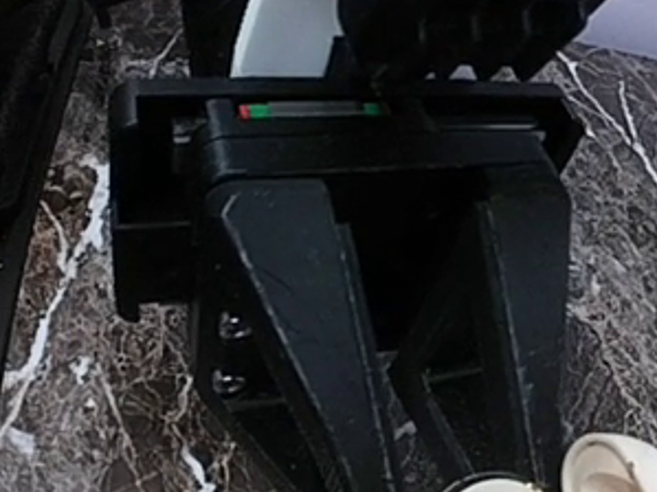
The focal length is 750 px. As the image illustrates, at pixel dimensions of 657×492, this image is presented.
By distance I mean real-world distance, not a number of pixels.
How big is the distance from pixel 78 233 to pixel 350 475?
26.6 cm

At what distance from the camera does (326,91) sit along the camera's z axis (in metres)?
0.14

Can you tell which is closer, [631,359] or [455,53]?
[455,53]

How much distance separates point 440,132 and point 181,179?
0.05 m

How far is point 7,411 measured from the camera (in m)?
0.28

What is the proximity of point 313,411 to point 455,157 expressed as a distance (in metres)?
0.06

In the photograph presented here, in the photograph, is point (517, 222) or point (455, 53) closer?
point (455, 53)

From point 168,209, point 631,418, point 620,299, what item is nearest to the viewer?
point 168,209

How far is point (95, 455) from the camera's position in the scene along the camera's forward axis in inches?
10.93

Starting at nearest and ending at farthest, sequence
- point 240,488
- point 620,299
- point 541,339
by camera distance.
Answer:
point 541,339, point 240,488, point 620,299

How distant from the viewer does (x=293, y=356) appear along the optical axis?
0.380 ft

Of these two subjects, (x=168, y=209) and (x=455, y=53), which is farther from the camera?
(x=168, y=209)

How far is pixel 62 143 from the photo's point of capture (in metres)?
0.38

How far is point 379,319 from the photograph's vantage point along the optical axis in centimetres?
17.2

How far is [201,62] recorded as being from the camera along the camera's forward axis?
18.6 centimetres

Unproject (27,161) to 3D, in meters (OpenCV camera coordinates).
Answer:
(-0.153, -0.040, 0.360)

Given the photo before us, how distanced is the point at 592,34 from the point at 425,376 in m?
0.59

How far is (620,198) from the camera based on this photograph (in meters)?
0.46

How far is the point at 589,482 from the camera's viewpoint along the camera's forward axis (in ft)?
0.35

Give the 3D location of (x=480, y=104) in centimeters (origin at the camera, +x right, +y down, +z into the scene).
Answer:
(3.2, -3.0, 15.4)

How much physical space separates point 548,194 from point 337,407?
60mm

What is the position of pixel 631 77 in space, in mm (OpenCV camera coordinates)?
(249, -138, 576)
